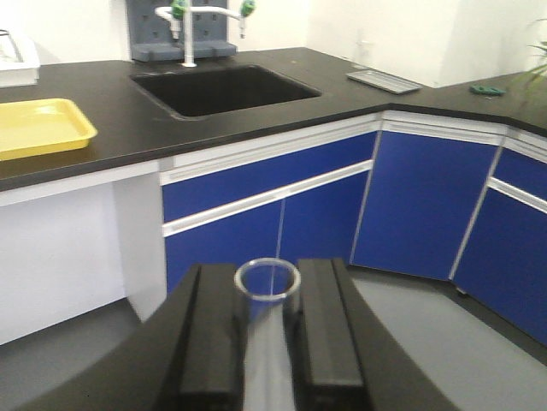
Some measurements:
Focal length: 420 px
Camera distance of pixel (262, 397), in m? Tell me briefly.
Along the camera's viewing axis, pixel (262, 397) is 0.095 m out.
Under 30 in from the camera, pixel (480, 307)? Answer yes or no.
no
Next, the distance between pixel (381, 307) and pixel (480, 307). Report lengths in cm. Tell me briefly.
Measured in 3D, the distance from pixel (381, 307) to pixel (480, 307) is 39.2 cm.
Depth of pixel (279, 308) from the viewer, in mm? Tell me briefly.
Pixel (279, 308) is at a depth of 97 mm.
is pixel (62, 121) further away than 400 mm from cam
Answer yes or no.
yes
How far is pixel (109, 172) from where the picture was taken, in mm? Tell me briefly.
The distance from the camera to pixel (109, 172) is 868 mm.
